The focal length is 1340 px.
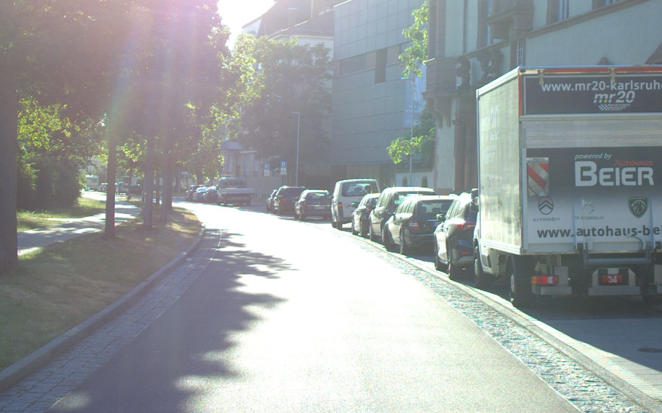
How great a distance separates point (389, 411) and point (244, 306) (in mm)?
7945

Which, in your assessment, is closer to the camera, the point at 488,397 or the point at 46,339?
the point at 488,397

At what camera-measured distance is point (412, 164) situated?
75.3 meters

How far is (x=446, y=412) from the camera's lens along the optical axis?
9.43 m

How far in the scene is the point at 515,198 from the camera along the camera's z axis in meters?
17.6

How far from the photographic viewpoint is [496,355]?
505 inches

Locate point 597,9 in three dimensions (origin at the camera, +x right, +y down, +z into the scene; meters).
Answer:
(7.96, -5.84, 40.04)

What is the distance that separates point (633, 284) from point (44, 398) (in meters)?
8.68

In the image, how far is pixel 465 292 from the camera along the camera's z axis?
68.2 ft

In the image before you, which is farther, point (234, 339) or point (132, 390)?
point (234, 339)

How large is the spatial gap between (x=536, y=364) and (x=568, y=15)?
106ft

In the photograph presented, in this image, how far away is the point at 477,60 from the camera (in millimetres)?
51004

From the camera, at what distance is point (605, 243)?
1634cm

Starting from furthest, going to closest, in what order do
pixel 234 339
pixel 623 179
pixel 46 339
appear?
pixel 623 179 → pixel 234 339 → pixel 46 339

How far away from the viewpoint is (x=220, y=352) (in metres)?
12.6

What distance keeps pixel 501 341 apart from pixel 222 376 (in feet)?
12.8

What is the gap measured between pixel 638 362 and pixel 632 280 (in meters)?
4.23

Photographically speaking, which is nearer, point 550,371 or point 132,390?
point 132,390

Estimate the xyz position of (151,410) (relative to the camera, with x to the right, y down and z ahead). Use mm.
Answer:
(-1287, 1454, 9546)

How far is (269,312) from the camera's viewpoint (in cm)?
1647

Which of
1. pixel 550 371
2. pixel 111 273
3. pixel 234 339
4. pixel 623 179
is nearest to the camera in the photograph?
pixel 550 371

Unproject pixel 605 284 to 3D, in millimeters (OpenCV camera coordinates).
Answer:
(3337, 949, 16284)

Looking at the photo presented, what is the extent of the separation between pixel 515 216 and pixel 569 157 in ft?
5.14
